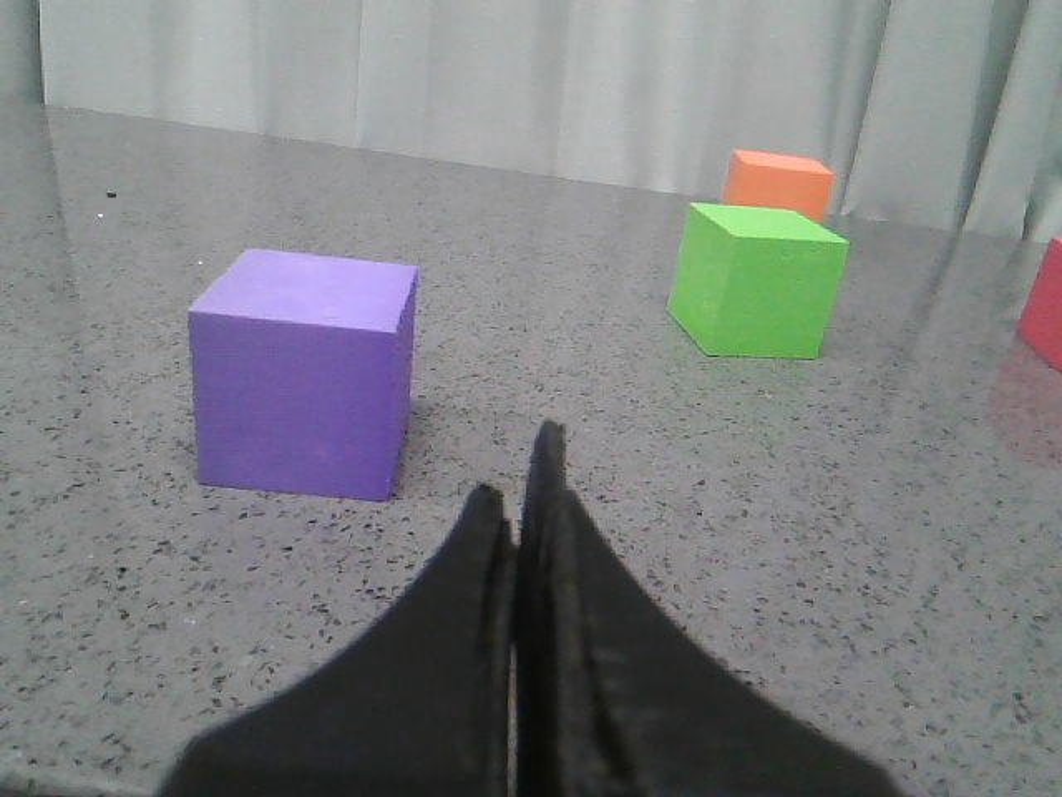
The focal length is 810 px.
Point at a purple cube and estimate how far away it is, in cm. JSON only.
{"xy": [301, 339], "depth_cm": 23.7}
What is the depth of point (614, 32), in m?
0.695
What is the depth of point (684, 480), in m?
0.294
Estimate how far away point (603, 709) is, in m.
0.067
